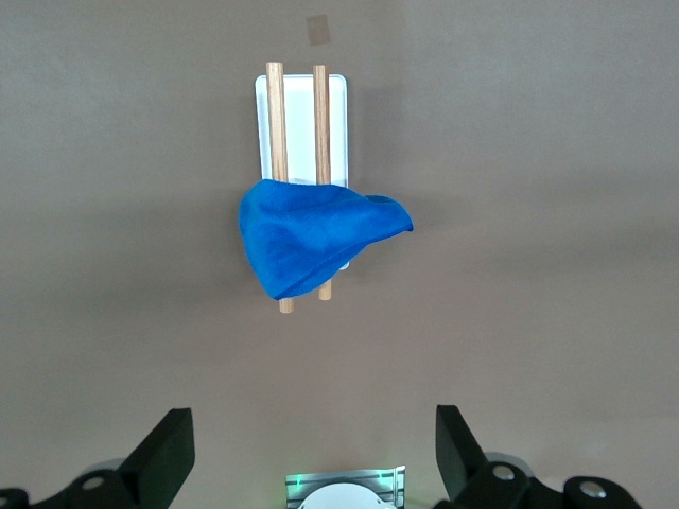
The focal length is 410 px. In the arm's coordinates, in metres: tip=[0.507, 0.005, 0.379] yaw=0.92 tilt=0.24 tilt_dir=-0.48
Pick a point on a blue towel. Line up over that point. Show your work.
Blue towel: pixel (302, 230)
Going straight down, the gripper lands at: (320, 240)
Error right in the image ≈ -0.016 m
Error up in the image ≈ 0.011 m
Image right, in the arm's axes = (cos(yaw), sin(yaw)) = (cos(0.92), sin(0.92)) = (0.606, 0.796)
Image up, in the arm's axes = (-sin(yaw), cos(yaw)) = (-0.796, 0.606)
Move = error right × image right + error up × image up = -0.016 × (0.606, 0.796) + 0.011 × (-0.796, 0.606) = (-0.018, -0.006) m
Target = tip + move = (0.507, 0.005) + (-0.018, -0.006) = (0.489, -0.001) m
Distance to move = √((-0.018)² + (-0.006)²) = 0.019 m
Lined up to begin with (within 0.02 m)? 0.019 < 0.02, so yes
